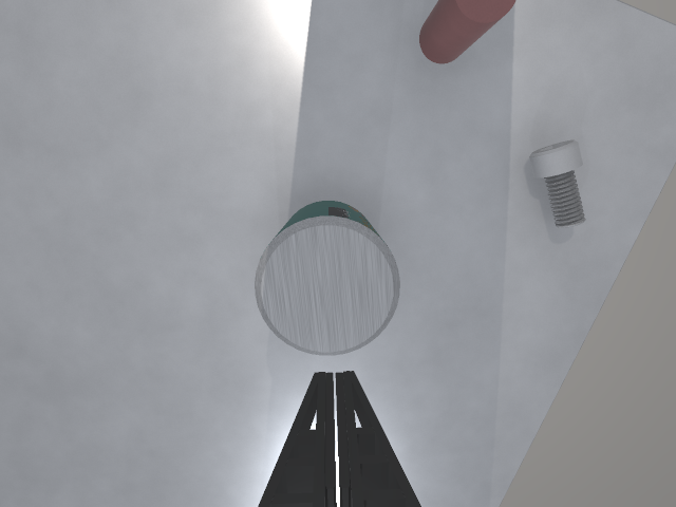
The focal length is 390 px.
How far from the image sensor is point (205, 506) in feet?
1.137

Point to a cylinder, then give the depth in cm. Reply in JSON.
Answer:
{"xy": [458, 26], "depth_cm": 21.0}

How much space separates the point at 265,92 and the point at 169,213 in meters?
0.115

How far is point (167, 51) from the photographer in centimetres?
26.8

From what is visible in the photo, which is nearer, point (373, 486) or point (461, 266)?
point (373, 486)

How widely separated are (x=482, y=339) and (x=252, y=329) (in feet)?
0.617

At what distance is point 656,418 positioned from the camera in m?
1.307

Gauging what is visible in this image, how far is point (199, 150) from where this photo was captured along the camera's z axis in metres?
0.282

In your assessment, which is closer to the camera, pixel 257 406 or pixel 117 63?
pixel 117 63

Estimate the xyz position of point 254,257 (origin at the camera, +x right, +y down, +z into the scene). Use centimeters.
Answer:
(-6.5, 0.3, 30.0)

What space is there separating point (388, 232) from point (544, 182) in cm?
12.4

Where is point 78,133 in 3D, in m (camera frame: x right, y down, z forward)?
(-0.187, -0.086, 0.278)

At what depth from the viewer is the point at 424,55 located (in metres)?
0.272

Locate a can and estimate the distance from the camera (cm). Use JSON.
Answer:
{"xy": [327, 281], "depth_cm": 19.1}

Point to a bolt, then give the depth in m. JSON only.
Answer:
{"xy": [561, 181], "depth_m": 0.270}

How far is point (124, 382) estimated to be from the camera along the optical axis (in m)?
0.320

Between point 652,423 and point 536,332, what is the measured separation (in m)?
1.437

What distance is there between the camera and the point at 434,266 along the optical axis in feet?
0.999

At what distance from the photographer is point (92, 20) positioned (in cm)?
26.3

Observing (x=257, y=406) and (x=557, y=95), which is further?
(x=257, y=406)
